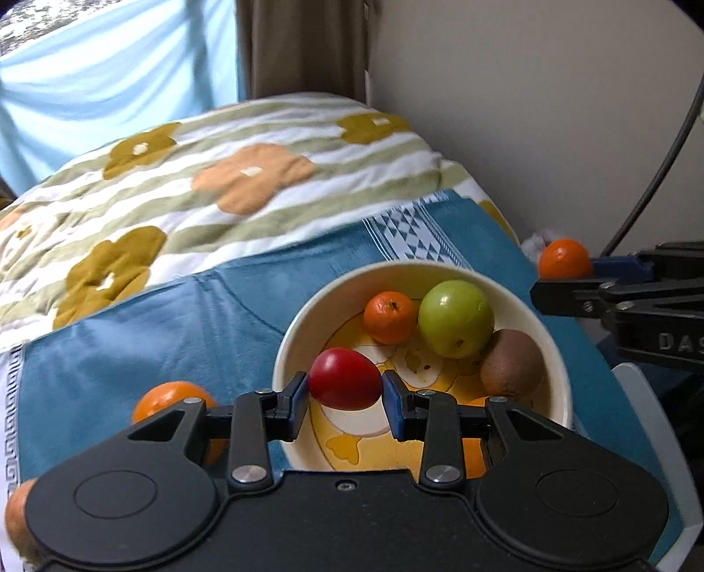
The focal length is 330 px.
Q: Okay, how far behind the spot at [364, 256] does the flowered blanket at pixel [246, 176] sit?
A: 39.3 cm
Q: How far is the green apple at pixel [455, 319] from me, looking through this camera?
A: 20.2 cm
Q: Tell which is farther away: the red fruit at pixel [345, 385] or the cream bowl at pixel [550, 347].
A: the cream bowl
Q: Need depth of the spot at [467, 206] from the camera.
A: 34.2 cm
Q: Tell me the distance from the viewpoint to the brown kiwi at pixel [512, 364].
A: 18.5 cm
